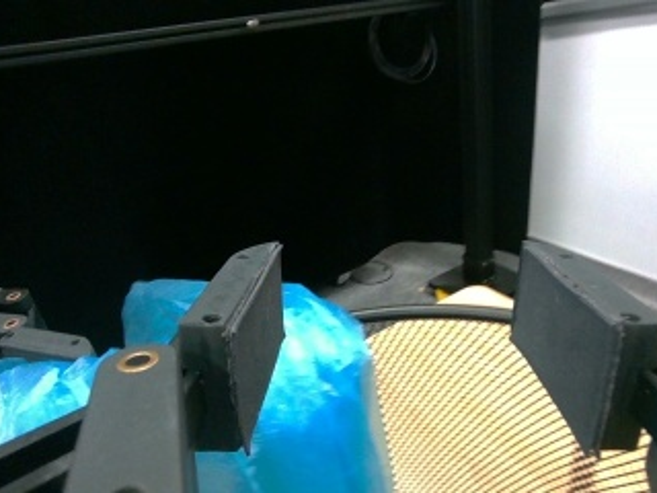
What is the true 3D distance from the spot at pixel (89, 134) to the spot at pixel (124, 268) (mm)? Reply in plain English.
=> The distance of the spot at pixel (89, 134) from the spot at pixel (124, 268) is about 368 mm.
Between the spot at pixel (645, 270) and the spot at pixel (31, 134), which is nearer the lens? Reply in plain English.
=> When the spot at pixel (31, 134) and the spot at pixel (645, 270) are compared by distance to the camera, the closer is the spot at pixel (31, 134).
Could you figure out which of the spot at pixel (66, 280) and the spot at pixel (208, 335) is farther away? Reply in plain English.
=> Between the spot at pixel (66, 280) and the spot at pixel (208, 335), the greater distance from the camera belongs to the spot at pixel (66, 280).
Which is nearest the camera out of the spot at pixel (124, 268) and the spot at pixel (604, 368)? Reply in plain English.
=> Of the spot at pixel (124, 268) and the spot at pixel (604, 368), the camera is closer to the spot at pixel (604, 368).
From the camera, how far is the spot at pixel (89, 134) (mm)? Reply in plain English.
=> From where the picture was taken, the spot at pixel (89, 134) is about 1117 mm away.
